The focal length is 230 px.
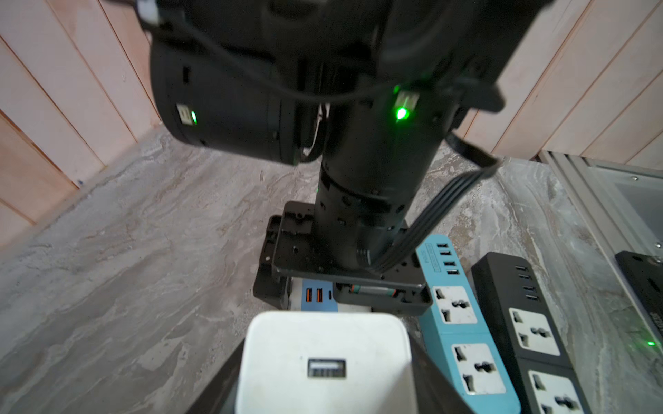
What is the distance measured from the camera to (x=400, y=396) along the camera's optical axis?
0.071m

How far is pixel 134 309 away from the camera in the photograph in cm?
23.3

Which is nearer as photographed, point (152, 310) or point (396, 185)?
point (396, 185)

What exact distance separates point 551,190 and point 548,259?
0.148m

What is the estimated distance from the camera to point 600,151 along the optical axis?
43.5 centimetres

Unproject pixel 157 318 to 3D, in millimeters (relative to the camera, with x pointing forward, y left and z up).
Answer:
(230, 166, -99)

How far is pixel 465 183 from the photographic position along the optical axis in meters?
0.088

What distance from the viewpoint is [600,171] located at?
42.0cm

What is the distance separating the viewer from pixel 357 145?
0.101 metres

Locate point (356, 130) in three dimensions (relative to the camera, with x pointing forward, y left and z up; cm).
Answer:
(9.8, -1.3, 3.2)

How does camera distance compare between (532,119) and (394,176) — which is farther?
(532,119)

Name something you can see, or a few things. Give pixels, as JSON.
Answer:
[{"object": "white cube plug", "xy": [324, 358]}]

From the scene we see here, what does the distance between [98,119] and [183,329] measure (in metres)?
0.348

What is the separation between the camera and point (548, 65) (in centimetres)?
37.0

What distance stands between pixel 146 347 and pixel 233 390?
0.683 ft

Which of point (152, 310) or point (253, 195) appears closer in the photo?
point (152, 310)

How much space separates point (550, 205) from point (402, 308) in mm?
365

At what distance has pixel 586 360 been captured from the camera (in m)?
0.231
